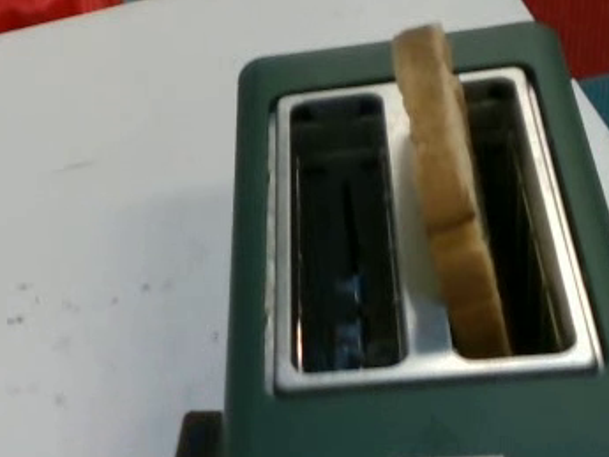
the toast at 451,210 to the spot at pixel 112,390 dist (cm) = 26
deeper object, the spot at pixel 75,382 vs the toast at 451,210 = spot at pixel 75,382
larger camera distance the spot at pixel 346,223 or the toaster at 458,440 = spot at pixel 346,223
